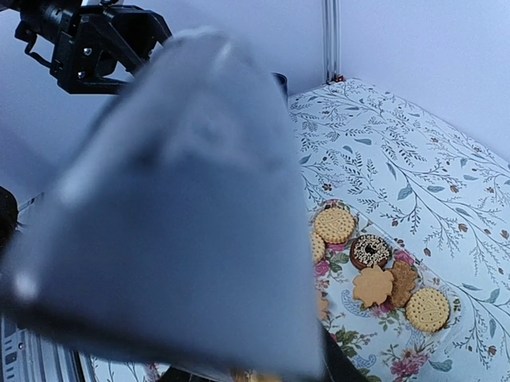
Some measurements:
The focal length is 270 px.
Input: In the direction the gripper is pointing, how far off is the dotted round cookie near (x=427, y=309), in metres? Answer in JSON.
Output: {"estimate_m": 0.080}
Input: distance from fingertips to the flowered tray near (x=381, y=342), in metres? Answer in JSON.
Output: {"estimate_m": 0.191}
Input: What's the lateral misalignment of the dotted round cookie near (x=427, y=309) relative to the jaws, in metres? Answer in JSON. Use signs: + is right.
Output: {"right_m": 0.168}
